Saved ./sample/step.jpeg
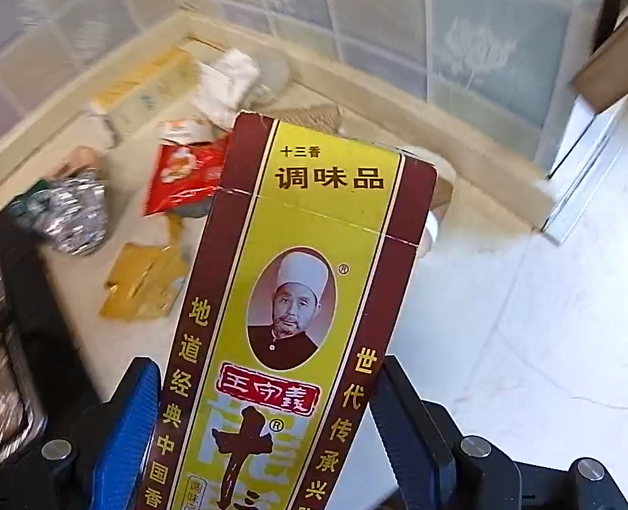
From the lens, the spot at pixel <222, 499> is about 11.4 centimetres away.
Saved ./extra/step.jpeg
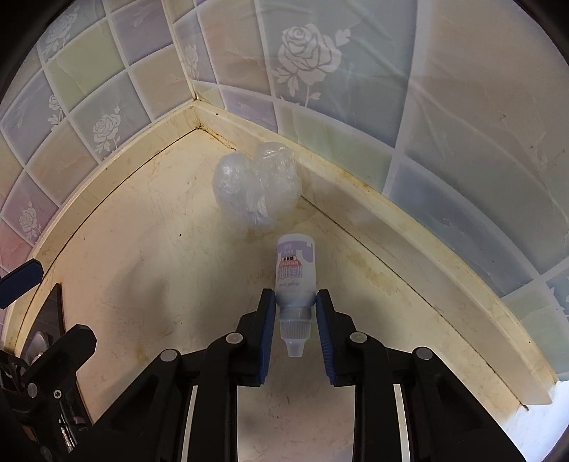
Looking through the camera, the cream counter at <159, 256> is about 15.8 centimetres away.
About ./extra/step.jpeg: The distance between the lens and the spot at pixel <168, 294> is 14.3 centimetres.
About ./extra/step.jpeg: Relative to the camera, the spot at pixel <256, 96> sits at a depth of 16.7 centimetres.
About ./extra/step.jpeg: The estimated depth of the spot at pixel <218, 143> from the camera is 21.8 centimetres.
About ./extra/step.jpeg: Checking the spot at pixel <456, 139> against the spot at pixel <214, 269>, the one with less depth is the spot at pixel <456, 139>.
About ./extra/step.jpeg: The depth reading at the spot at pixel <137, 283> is 14.8 centimetres.
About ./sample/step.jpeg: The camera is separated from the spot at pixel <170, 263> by 36.8 centimetres.
